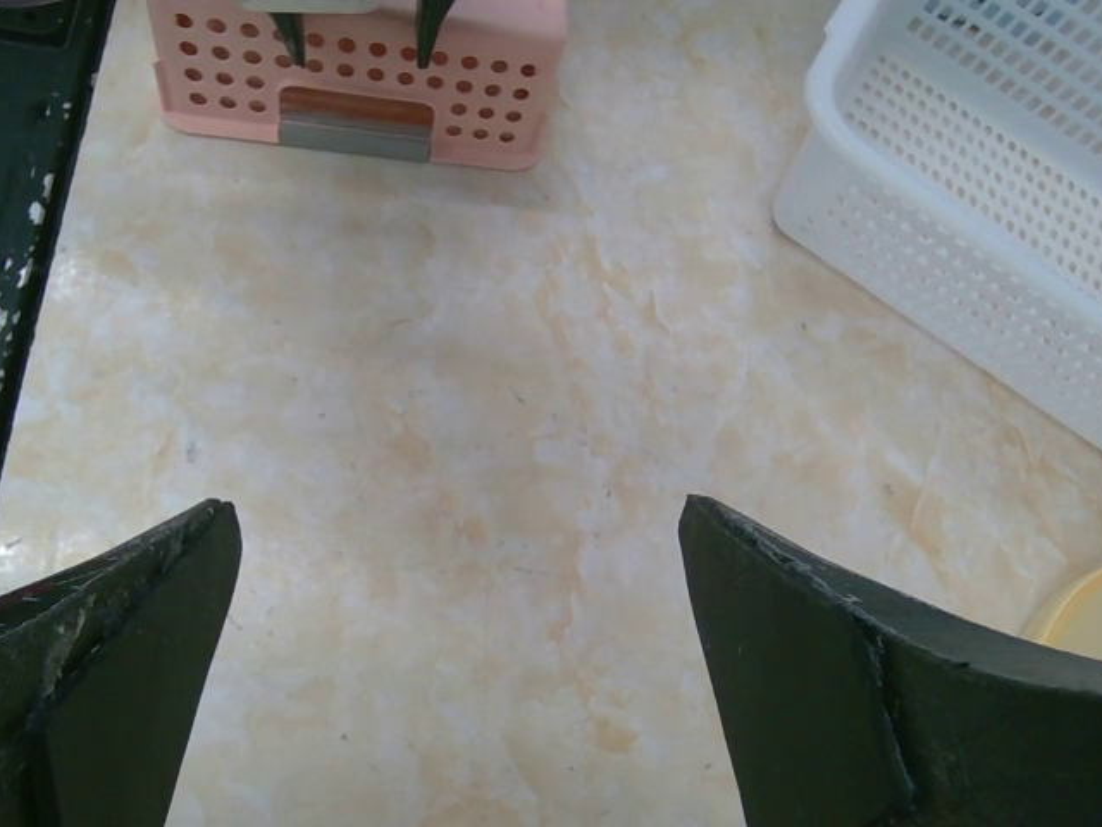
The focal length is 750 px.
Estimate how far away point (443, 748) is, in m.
0.319
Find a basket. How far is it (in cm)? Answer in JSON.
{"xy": [996, 181], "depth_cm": 48.9}
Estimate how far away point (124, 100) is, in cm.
38.5
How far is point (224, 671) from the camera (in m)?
0.312
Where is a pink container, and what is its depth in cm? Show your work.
Position in the image: (464, 107)
Endpoints: (159, 85), (555, 85)
Span in the image = 555 − 159 = 396 px
Physical span ≈ 19.4 cm
Distance = focal length × physical span ÷ span in the image = 750 × 19.4 ÷ 396 = 36.7 cm
